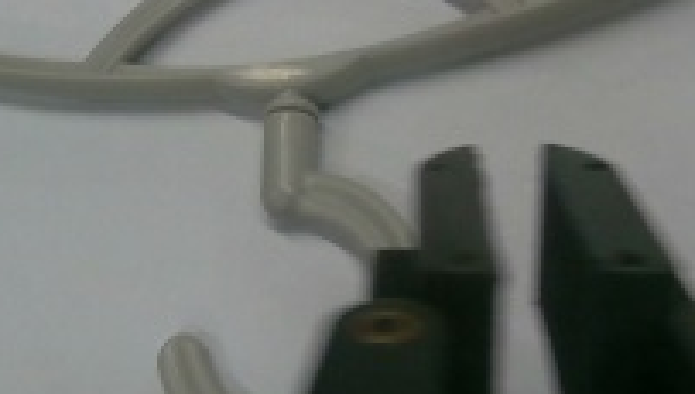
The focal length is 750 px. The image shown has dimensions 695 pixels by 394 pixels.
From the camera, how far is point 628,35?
0.172 meters

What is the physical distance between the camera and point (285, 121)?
189 mm

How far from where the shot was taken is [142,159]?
0.202 metres

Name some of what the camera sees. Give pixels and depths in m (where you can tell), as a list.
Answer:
- hanger [368, 39]
- hook [316, 207]: 0.179 m

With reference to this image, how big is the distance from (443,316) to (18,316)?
149mm

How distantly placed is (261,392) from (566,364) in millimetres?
97

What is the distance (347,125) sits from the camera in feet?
0.612

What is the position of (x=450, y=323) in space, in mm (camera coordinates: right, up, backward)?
(11, -13, -79)

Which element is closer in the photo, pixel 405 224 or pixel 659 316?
pixel 659 316

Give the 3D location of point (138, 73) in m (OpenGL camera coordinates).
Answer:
(-0.055, 0.033, -0.207)

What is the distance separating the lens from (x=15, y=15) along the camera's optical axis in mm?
236

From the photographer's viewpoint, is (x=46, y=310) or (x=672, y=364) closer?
(x=672, y=364)

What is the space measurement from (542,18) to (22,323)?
0.148 meters

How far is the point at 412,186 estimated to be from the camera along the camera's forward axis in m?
0.175

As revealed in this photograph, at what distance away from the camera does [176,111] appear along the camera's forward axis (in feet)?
0.669

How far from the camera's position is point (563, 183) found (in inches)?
3.70

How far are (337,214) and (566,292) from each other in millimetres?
95
